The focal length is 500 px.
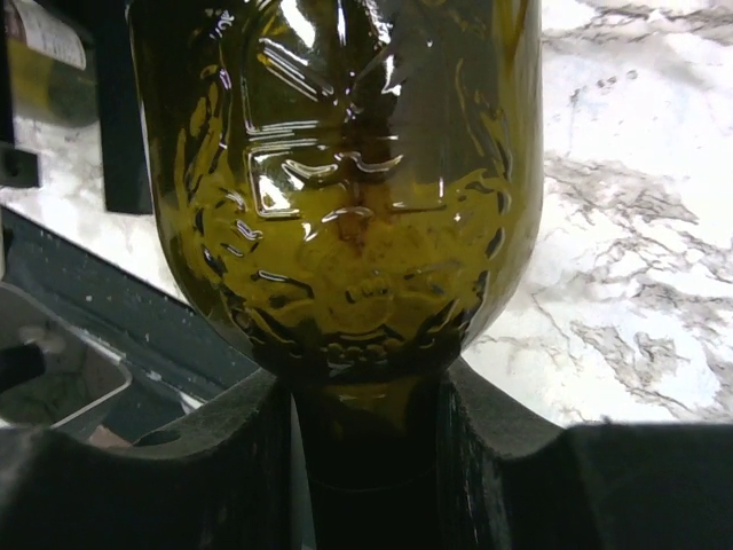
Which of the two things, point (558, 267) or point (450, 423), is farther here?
point (558, 267)

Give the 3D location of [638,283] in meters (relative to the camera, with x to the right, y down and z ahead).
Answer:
(0.176, 0.006, 0.311)

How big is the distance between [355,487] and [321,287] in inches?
2.02

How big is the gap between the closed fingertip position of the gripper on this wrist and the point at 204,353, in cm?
27.5

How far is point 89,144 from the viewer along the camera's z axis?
0.401 meters

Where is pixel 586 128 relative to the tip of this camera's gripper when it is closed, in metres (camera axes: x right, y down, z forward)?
(0.140, -0.114, 0.163)

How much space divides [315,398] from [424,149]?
5.4 centimetres

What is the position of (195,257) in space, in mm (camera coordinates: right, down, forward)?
(-31, -3, 91)

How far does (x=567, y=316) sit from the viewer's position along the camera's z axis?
32.3cm

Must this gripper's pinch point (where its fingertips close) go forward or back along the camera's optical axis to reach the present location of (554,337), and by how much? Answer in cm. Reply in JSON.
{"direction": "forward", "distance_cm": 17.7}

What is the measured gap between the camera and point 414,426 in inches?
4.19

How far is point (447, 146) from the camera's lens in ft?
0.256

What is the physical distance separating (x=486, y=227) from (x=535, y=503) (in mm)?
50

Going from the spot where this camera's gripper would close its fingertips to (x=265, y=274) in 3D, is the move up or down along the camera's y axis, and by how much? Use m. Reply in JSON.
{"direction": "up", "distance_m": 0.020}

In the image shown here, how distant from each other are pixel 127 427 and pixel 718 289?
1.456 ft

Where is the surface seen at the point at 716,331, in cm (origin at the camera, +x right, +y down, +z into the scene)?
(22.2, 3.6, 30.2)

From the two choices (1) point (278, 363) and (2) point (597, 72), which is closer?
(1) point (278, 363)

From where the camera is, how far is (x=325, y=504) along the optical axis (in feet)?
0.367

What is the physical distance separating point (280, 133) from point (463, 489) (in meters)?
0.059

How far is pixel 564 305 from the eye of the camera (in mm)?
323

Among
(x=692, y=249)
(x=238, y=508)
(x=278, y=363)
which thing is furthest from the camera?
(x=692, y=249)

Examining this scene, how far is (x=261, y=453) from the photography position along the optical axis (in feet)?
0.272

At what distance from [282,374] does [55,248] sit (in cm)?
39.9

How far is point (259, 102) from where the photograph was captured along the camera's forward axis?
76 mm

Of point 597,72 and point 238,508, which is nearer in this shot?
point 238,508

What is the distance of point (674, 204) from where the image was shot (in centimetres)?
30.3

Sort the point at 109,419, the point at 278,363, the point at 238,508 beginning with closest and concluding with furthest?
the point at 238,508, the point at 278,363, the point at 109,419
